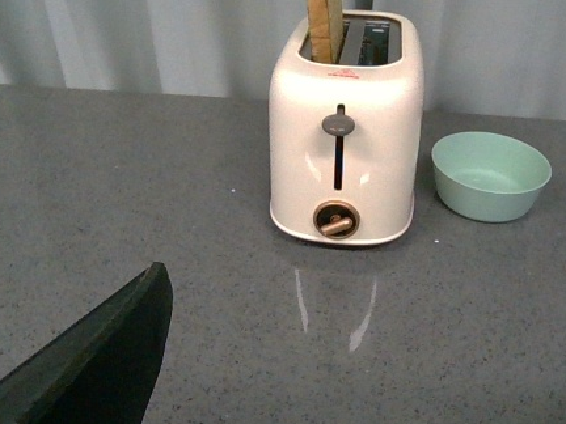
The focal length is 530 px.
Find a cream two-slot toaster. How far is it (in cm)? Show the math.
Pixel: (345, 115)
Edge pixels: (270, 128), (419, 128)
Span in the image = 419 - 270 = 149 px
Actual span ≈ 12.0 cm
Depth = focal length * actual span / span in the image = 530 * 12.0 / 149 = 42.7 cm
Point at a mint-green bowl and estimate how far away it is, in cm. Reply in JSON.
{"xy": [490, 174], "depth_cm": 58.6}
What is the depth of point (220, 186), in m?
0.566
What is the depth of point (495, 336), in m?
0.398
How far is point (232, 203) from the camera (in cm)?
54.0
